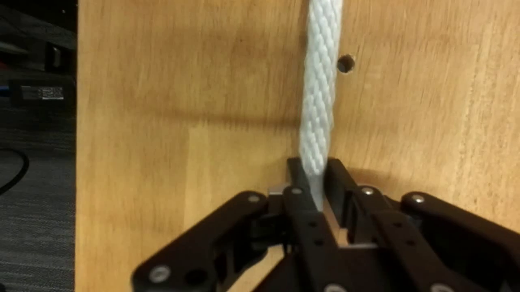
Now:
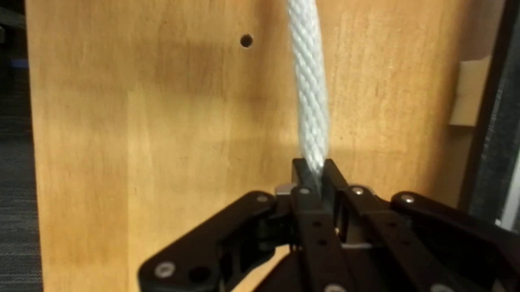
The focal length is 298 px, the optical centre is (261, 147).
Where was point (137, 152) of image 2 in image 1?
[195, 204]
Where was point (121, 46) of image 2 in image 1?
[185, 71]
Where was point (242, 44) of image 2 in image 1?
[339, 68]
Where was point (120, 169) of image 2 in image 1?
[174, 224]
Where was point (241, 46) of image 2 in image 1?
[339, 71]
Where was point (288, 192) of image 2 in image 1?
on the gripper
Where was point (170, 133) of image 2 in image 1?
[238, 182]
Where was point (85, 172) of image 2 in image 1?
[132, 226]
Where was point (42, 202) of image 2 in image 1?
[81, 259]
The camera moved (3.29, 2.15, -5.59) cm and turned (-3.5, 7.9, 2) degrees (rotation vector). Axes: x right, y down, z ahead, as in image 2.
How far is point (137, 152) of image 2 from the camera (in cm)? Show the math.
In image 1: (195, 204)
Lens distortion: small
Corrected for the turn = (195, 204) rotated by (3.5, -7.9, -2) degrees = (153, 190)
Parallax in y = 190 − 152 = 38 px
Pixels from centre = 190 − 147 = 43 px
Depth = (focal length × move down − pixels from centre × move ahead) / parallax = (298 × 2.15 − 43 × (-5.59)) / 38 = (640.7 − (-240.37)) / 38 = 881.07 / 38 = 23.2 cm
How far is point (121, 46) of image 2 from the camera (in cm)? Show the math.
In image 1: (185, 71)
Lens distortion: small
Corrected for the turn = (185, 71) rotated by (3.5, -7.9, -2) degrees = (134, 51)
Parallax in x = 134 − 121 = 13 px
Pixels from centre = 134 − 261 = -127 px
Depth = (focal length × move right − pixels from centre × move ahead) / parallax = (298 × 3.29 − (-127) × (-5.59)) / 13 = (980.42 − 709.93) / 13 = 270.49 / 13 = 20.8 cm
